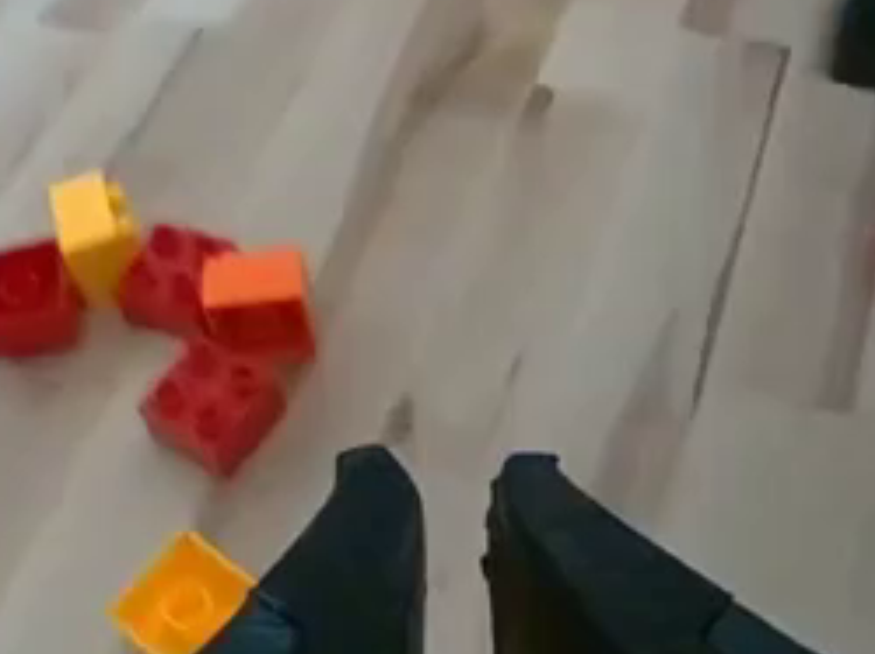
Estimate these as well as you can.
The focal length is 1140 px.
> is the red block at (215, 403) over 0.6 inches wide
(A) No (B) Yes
B
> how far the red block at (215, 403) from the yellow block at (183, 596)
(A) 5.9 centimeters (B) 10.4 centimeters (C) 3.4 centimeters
A
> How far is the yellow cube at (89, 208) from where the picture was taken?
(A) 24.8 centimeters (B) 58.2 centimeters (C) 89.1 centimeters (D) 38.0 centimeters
D
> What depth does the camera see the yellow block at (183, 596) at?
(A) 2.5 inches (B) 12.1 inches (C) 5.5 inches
B
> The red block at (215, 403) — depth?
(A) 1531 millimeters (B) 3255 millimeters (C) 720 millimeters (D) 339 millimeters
D
